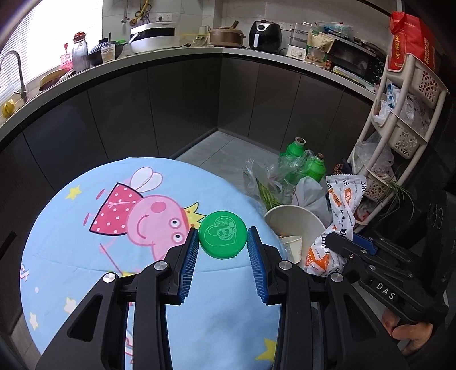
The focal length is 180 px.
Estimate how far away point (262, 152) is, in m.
1.410
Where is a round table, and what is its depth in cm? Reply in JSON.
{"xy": [85, 256], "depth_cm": 21.9}
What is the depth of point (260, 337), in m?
0.169
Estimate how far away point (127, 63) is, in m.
0.553
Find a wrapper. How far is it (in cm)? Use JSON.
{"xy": [339, 216], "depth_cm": 16.7}
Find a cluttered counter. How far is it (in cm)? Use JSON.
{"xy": [199, 49], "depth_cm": 85.2}
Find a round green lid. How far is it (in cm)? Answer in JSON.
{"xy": [223, 238], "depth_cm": 12.2}
